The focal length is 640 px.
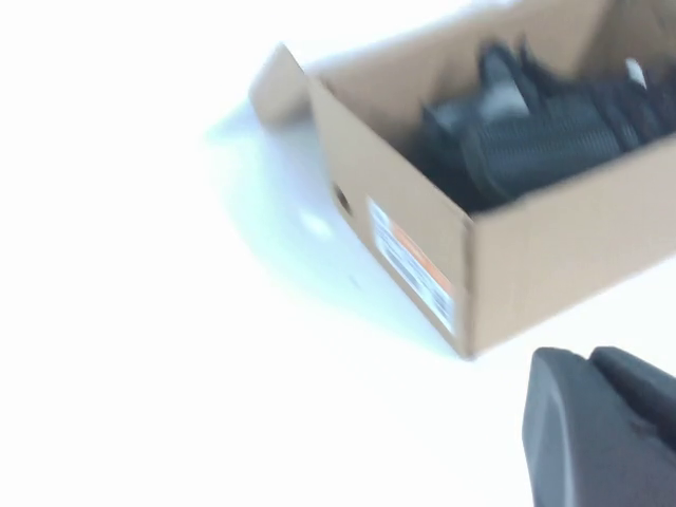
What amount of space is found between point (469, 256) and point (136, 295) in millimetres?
299

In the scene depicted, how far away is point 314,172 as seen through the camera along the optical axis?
2.024 ft

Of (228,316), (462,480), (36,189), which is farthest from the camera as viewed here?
(36,189)

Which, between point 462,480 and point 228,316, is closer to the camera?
point 462,480

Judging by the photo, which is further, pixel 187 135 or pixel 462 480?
pixel 187 135

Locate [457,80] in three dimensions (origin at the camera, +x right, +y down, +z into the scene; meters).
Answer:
(0.113, -0.165, 0.583)

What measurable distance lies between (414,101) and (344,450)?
0.32 meters

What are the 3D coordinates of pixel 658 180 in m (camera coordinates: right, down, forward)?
(0.202, -0.051, 0.399)

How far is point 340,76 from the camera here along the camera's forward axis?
0.52 m

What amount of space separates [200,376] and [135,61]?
0.36m

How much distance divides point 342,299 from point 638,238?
213mm

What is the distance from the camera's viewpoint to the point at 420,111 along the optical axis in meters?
0.58

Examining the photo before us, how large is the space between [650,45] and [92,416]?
57.6 centimetres

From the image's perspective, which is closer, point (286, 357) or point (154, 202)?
point (286, 357)

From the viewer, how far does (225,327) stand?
1.618 feet

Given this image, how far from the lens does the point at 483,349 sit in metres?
0.44

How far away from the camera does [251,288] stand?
51.8 centimetres

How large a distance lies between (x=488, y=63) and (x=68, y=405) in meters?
0.42

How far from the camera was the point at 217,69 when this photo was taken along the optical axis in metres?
0.67

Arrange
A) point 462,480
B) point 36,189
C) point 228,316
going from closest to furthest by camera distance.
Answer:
point 462,480 → point 228,316 → point 36,189

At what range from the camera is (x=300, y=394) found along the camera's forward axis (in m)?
0.44

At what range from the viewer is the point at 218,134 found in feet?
2.27

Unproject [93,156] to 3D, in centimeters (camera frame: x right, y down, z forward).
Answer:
(-25.8, -11.3, 69.1)
